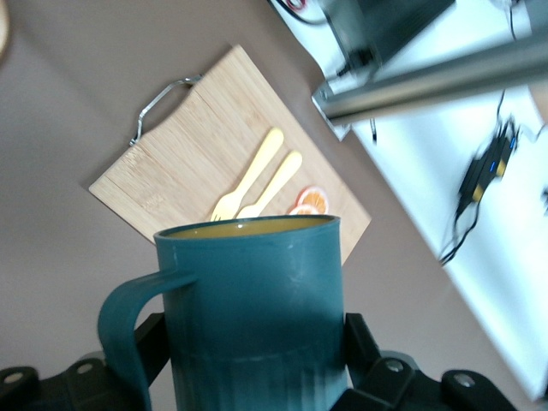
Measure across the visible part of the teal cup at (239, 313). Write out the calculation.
True size ≈ 8.5 cm
Endpoints: (100, 313), (342, 313)
Size in the image = 342 − 100 = 242 px
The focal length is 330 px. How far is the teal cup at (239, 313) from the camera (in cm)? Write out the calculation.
Depth = focal length × true size ÷ size in the image = 330 × 8.5 ÷ 242 = 11.6 cm
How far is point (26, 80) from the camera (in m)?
0.299
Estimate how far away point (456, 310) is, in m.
0.738
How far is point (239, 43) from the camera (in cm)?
41.0
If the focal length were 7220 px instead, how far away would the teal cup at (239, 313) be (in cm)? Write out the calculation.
Depth = focal length × true size ÷ size in the image = 7220 × 8.5 ÷ 242 = 253.6 cm
